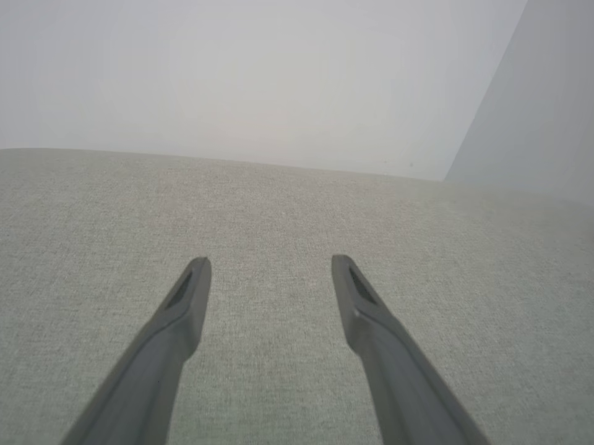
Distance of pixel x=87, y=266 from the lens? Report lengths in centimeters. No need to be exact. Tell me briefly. Seen from the camera, pixel x=87, y=266 lies at a depth of 23 cm.
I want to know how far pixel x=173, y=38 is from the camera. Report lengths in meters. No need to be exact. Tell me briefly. Looking through the camera, pixel x=173, y=38 is about 0.50 m away.
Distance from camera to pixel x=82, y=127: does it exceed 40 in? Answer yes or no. no
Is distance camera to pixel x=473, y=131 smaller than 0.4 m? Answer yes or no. no
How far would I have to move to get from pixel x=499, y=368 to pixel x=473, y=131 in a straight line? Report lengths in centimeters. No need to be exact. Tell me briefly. The real-world distance between pixel x=499, y=368 and pixel x=473, y=131 is approximately 60 cm.
